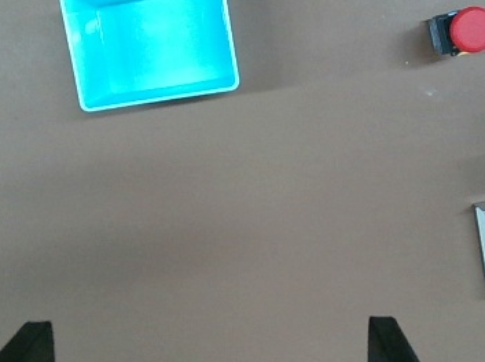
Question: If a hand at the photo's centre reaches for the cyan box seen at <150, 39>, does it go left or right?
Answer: left

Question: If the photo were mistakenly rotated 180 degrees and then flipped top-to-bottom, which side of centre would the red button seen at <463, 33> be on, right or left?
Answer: left

